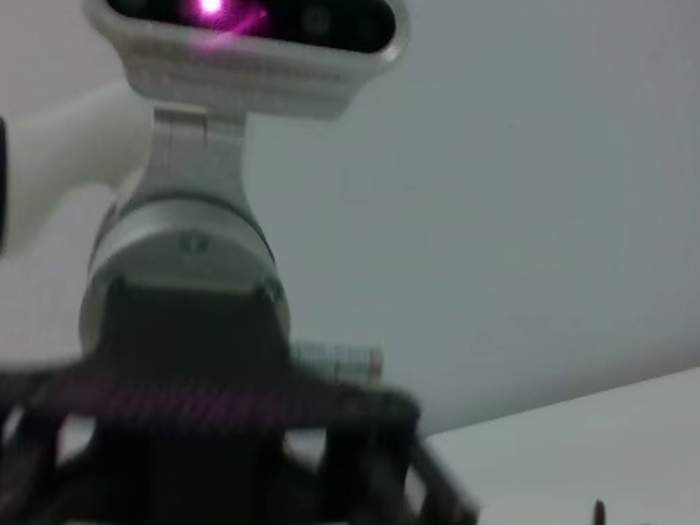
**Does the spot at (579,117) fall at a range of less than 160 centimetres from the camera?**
Yes

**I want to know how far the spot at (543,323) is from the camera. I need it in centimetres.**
Approx. 74.5 centimetres

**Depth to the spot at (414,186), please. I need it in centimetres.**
Approx. 70.1 centimetres

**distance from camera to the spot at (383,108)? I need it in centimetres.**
Approx. 68.3 centimetres

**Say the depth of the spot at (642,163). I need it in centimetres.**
Approx. 71.8 centimetres

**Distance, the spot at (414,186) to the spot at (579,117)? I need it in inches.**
Approx. 4.8 inches

